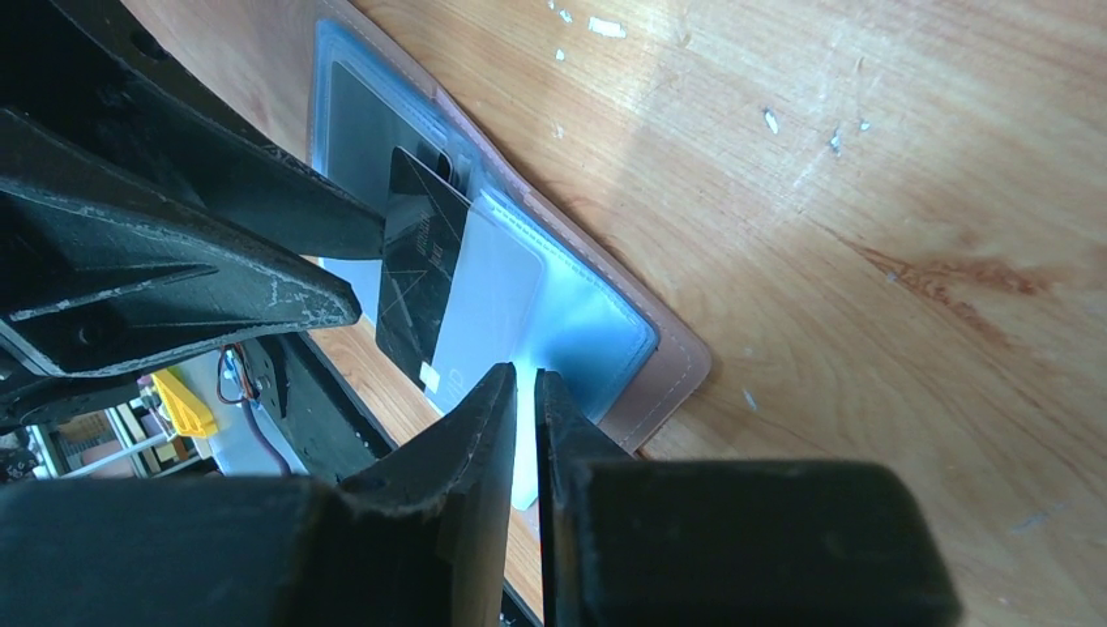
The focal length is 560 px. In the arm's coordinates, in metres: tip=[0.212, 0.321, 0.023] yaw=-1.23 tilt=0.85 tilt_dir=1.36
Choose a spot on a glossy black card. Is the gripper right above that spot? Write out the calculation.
Glossy black card: pixel (428, 208)
Spot straight below the gripper: (553, 362)
Gap right in the picture ~ -0.038 m
Gap up in the picture ~ 0.040 m
Picture right, in the arm's axes = (cos(yaw), sin(yaw)) = (cos(-1.23), sin(-1.23)) = (0.334, -0.942)
Picture up, in the arm's axes = (-sin(yaw), cos(yaw)) = (0.942, 0.334)
Move = gap right * picture right + gap up * picture up = -0.038 * (0.334, -0.942) + 0.040 * (0.942, 0.334) = (0.025, 0.049) m
New position = tip + move = (0.212, 0.321) + (0.025, 0.049) = (0.237, 0.370) m
Length of the move = sqrt(0.025**2 + 0.049**2) = 0.055 m
Lined up (within 0.02 m)? 0.055 >= 0.02, so no
